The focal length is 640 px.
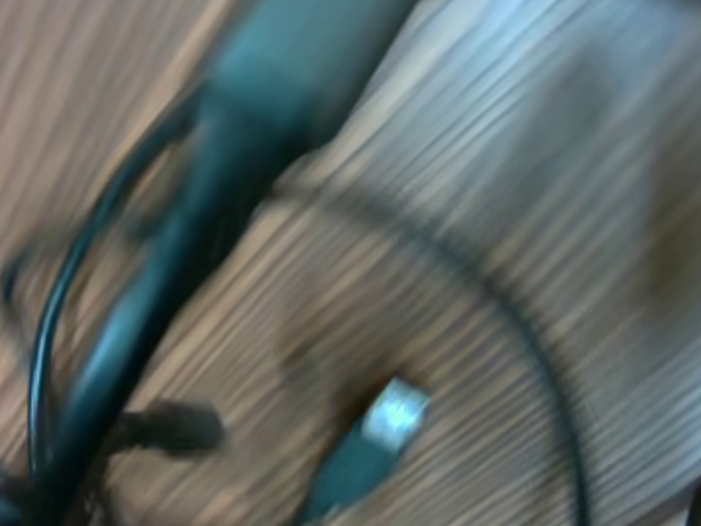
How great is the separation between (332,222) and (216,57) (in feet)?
0.161

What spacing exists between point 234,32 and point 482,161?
6.7cm

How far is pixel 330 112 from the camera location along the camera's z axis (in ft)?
0.488

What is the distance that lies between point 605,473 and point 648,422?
0.054 feet

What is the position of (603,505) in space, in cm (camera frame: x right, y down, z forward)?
(5.9, 5.7, 14.3)

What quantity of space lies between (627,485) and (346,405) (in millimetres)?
70

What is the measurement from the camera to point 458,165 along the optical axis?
0.140m

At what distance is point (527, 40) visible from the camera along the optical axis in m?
0.129

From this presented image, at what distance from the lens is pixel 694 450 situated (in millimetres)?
133

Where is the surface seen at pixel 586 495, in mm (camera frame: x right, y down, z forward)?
(56, 55, 145)

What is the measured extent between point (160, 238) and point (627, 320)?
0.121m

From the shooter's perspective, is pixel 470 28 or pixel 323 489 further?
pixel 323 489

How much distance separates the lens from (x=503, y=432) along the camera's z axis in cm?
15.0

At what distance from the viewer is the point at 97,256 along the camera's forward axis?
188 mm

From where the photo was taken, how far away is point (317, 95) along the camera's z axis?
0.148 m

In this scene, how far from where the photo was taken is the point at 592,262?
13.3cm

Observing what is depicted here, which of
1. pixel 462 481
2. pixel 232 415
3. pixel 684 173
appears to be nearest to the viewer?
pixel 684 173

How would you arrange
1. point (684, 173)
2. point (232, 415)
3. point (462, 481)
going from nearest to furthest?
point (684, 173)
point (462, 481)
point (232, 415)

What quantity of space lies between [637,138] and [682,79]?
13mm

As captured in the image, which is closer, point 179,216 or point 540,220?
point 540,220

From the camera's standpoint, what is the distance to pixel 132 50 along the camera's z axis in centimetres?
16.8

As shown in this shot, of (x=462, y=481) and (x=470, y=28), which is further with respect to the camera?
(x=462, y=481)

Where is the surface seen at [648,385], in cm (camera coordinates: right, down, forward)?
(6.5, 2.7, 13.4)
